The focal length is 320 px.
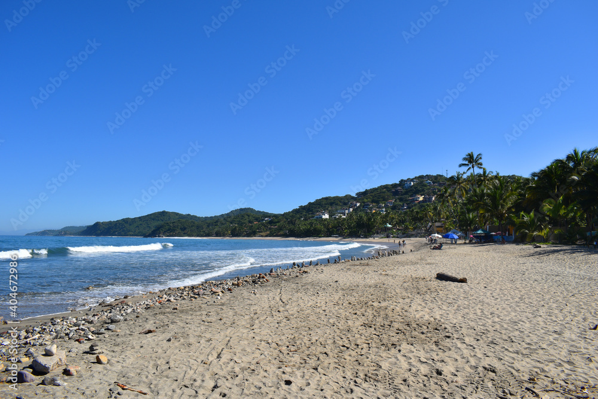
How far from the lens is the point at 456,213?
5900 cm

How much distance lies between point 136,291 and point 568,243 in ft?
102

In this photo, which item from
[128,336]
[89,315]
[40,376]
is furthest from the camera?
[89,315]

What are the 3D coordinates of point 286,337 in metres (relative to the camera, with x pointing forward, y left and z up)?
(6.22, 0.24, -2.69)

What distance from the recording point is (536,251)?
2114 cm

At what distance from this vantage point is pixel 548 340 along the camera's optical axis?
18.5 ft

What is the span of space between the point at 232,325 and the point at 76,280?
13.0m

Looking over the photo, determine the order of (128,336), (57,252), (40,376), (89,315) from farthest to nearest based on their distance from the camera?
(57,252) → (89,315) → (128,336) → (40,376)

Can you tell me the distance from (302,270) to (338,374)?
13207 millimetres

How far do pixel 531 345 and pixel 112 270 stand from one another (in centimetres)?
2244

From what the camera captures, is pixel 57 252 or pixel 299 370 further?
pixel 57 252

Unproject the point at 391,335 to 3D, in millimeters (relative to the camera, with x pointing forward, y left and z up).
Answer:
(6141, -1789, -2623)

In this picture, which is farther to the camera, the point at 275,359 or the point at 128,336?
the point at 128,336

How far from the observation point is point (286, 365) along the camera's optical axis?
4.97m

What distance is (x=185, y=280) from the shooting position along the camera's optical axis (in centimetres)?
1659

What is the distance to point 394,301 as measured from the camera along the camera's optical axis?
8.98 meters

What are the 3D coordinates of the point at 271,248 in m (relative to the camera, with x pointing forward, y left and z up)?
(51.72, 4.51, -7.95)

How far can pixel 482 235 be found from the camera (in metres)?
37.1

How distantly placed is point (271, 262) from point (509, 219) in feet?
92.9

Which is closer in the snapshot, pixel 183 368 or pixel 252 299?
pixel 183 368

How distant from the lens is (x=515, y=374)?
4504 mm

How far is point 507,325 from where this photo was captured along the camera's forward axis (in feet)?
21.3

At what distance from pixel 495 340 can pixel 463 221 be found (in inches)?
1901
